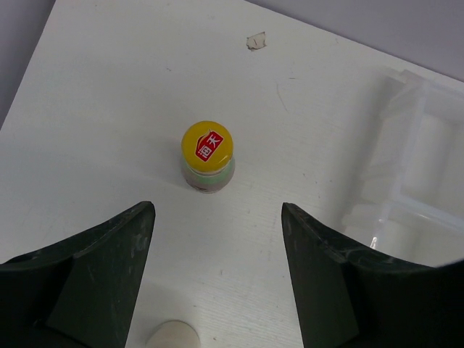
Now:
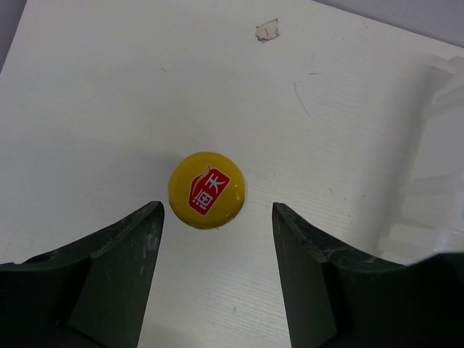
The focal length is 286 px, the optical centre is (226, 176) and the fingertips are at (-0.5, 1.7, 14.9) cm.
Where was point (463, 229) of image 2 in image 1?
[401, 203]
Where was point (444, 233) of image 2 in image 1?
[387, 206]
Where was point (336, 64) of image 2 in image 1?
[311, 71]
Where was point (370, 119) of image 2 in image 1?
[337, 117]
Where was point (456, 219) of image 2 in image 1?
[396, 193]
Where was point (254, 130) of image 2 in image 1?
[242, 122]
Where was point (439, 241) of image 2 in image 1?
[384, 213]
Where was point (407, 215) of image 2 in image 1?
[364, 196]
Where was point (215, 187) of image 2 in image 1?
[213, 144]
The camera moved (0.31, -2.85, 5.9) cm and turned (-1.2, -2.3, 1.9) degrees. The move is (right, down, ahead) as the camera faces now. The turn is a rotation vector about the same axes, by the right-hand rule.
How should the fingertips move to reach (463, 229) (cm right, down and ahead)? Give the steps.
Same point in image 1: (401, 203)
Lens distortion: small
Without the rotation = (401, 203) rotated by (1.2, 2.3, -1.9) degrees = (418, 191)
Shift in x = 418 − 463 = -45 px
Pixels from centre = 418 − 226 = 192 px
Depth = (focal length × move right − pixels from centre × move ahead) ÷ shift = (286 × 0.31 − 192 × 5.9) ÷ (-45) = (88.66 − 1132.8) ÷ (-45) = -1044.14 ÷ (-45) = 23.2 cm
Right of the camera ≈ 19.6 cm
Down from the camera ≈ 4.3 cm
From the fingertips = (right, down, depth) − fingertips = (19.6, 4.3, 23.2) − (-0.5, 1.7, 14.9) = (20.1, 2.6, 8.3) cm
If I closed now, would that point be between the fingertips? no
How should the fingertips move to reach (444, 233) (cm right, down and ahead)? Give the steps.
Same point in image 1: (387, 206)
Lens distortion: small
Without the rotation = (387, 206) rotated by (1.2, 2.3, -1.9) degrees = (403, 195)
Shift in x = 403 − 444 = -41 px
Pixels from centre = 403 − 226 = 177 px
Depth = (focal length × move right − pixels from centre × move ahead) ÷ shift = (286 × 0.31 − 177 × 5.9) ÷ (-41) = (88.66 − 1044.3) ÷ (-41) = -955.64 ÷ (-41) = 23.3 cm
Right of the camera ≈ 18.0 cm
Down from the camera ≈ 4.6 cm
From the fingertips = (right, down, depth) − fingertips = (18.0, 4.6, 23.3) − (-0.5, 1.7, 14.9) = (18.5, 2.9, 8.4) cm
If I closed now, would that point be between the fingertips? no
